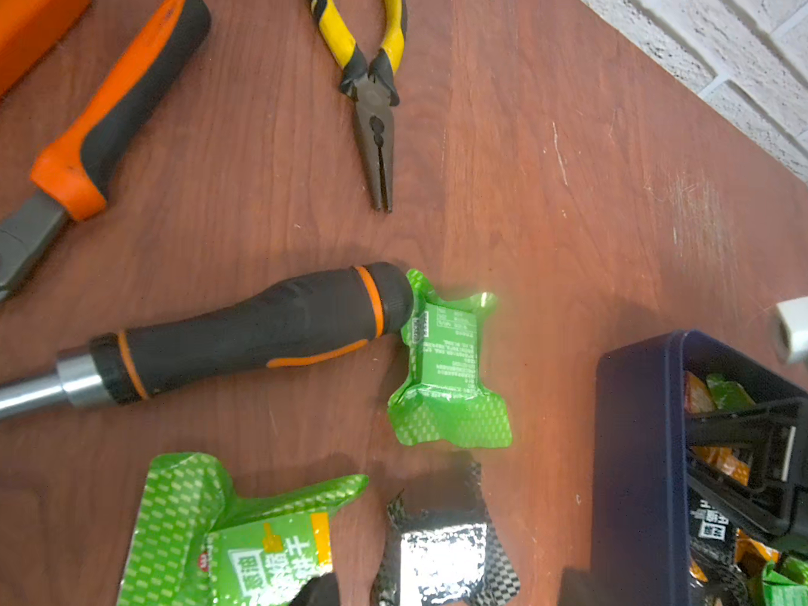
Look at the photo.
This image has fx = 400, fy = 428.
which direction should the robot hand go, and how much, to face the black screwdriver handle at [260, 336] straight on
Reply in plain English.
2.9 in to the left and 1.0 in up, then it's aligned.
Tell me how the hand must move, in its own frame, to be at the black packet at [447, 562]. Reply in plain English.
Measured from the fingertips in the gripper's frame, the black packet at [447, 562] lies 0.1 in to the left, 2.7 in down and 2.3 in forward.
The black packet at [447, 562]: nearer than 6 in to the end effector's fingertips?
Yep
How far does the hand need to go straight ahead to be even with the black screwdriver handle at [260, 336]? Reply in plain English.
Estimated 3.1 in.
